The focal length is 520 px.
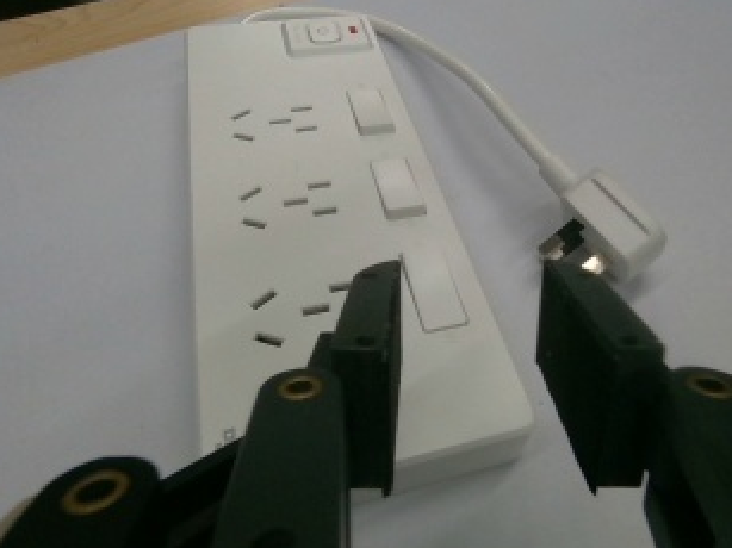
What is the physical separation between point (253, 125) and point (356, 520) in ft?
0.469

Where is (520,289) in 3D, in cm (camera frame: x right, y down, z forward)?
(5.7, 0.6, 18.5)

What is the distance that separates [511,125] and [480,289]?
0.083 m

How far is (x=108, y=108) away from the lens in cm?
24.6

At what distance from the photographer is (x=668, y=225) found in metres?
0.204

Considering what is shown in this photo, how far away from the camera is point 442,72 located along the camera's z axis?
26.7 centimetres

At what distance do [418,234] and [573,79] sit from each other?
0.534 ft

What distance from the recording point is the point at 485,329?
0.484ft

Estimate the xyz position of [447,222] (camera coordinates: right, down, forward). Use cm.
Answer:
(2.8, -1.7, 17.2)

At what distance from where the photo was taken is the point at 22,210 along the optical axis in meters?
0.208

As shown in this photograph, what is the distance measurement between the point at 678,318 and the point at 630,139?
0.333ft

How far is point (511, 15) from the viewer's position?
0.306 meters

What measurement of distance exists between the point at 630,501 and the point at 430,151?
15.7 centimetres

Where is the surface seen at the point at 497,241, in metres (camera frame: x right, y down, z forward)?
(0.052, -0.013, 0.199)

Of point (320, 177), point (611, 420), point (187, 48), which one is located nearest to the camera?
point (611, 420)

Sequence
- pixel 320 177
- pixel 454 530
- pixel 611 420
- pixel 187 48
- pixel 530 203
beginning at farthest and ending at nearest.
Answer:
pixel 187 48 > pixel 530 203 > pixel 320 177 > pixel 454 530 > pixel 611 420

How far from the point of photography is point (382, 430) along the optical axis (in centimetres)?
7.7

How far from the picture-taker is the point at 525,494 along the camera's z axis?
143 mm

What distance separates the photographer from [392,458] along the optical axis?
0.080m

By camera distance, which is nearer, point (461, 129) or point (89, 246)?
point (89, 246)

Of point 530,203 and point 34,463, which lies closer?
point 34,463

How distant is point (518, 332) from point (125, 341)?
0.130m

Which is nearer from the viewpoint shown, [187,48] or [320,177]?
[320,177]
